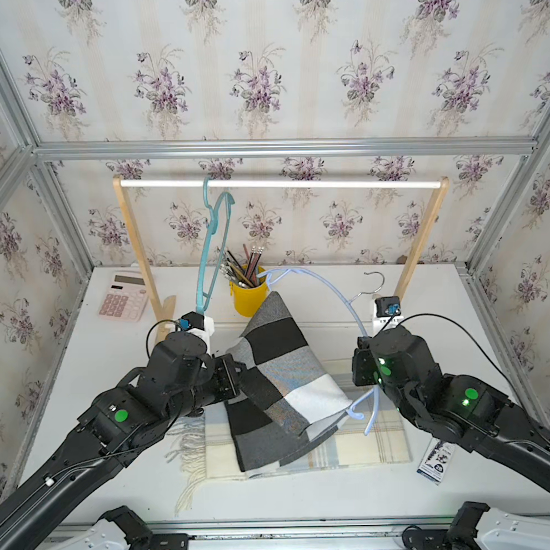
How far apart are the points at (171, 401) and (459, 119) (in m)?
0.904
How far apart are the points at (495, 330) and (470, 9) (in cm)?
76.3
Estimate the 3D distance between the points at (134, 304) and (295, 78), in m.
0.693
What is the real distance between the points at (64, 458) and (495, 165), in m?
1.118
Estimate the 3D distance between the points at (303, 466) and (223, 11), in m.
0.918
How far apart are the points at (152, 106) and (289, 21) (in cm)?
34.6
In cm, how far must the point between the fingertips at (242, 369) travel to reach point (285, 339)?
11.7
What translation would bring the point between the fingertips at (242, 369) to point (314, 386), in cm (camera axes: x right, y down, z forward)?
12.7, 2.9, -0.3
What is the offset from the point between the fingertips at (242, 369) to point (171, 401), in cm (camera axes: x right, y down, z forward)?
-8.3, 1.2, -18.0
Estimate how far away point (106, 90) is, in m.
0.891
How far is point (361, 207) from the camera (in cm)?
113.5
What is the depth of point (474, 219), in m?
1.162
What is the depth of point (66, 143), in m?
0.974
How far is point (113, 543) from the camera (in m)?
0.609
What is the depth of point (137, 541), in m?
0.637
